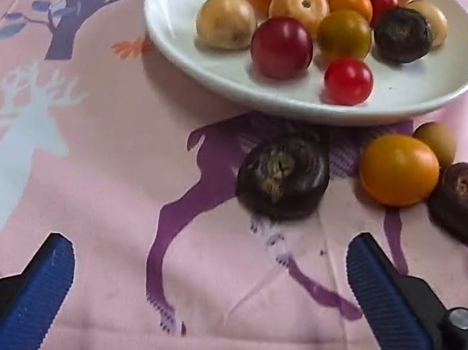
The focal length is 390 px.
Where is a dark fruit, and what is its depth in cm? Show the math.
Position in the image: (284, 177)
Opposite edges: (237, 177), (329, 177)
Size in the image = 329 - 237 = 92 px
True size ≈ 4.4 cm
Distance from the camera = focal length · true size / size in the image = 390 · 4.4 / 92 = 18.7 cm
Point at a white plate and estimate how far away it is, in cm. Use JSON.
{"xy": [407, 91], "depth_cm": 23.1}
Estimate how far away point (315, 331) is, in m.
0.144
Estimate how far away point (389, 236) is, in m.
0.171
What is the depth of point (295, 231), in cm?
17.8
